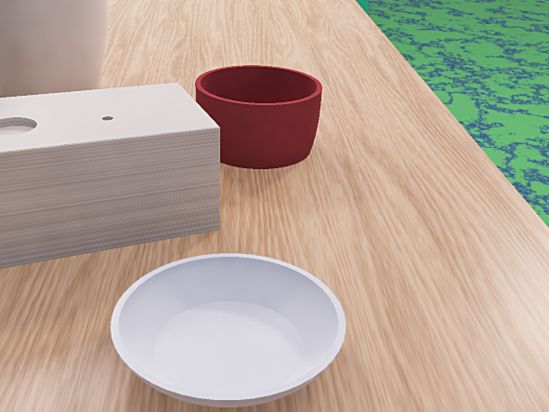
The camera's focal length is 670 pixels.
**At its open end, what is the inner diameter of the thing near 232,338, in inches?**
3.4 in

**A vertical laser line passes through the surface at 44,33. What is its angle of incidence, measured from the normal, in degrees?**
84 degrees

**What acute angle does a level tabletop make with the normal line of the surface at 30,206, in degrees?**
0 degrees

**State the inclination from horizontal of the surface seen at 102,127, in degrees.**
0 degrees

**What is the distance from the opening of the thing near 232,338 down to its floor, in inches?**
0.6 in

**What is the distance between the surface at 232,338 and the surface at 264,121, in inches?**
6.7 in

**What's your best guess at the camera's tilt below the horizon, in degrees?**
28 degrees

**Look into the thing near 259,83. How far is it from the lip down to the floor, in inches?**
1.5 in

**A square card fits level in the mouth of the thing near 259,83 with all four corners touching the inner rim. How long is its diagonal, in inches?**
3.1 in

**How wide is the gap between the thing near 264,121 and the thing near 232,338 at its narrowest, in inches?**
5.0 in

